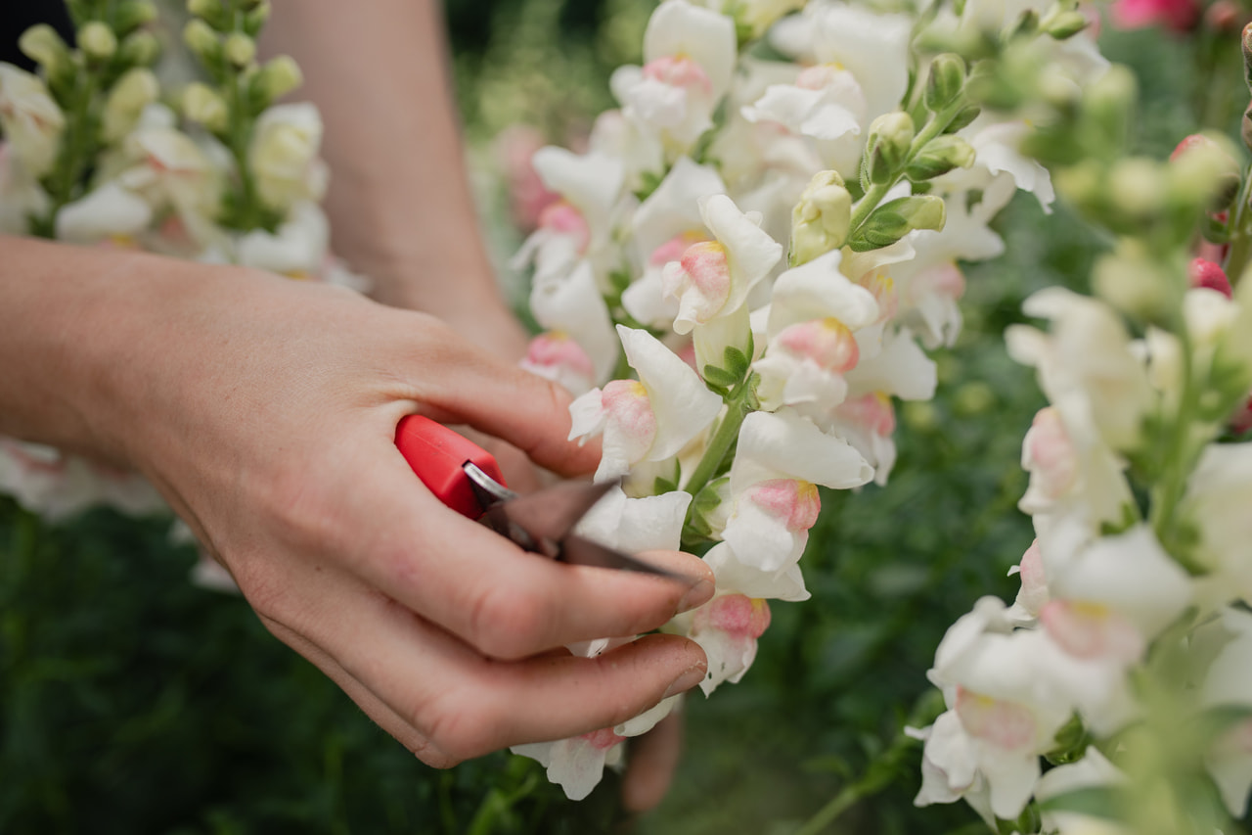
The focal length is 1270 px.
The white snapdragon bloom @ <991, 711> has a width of three centimetres.
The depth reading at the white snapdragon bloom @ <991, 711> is thirty-one centimetres.
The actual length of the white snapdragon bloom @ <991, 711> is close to five centimetres.
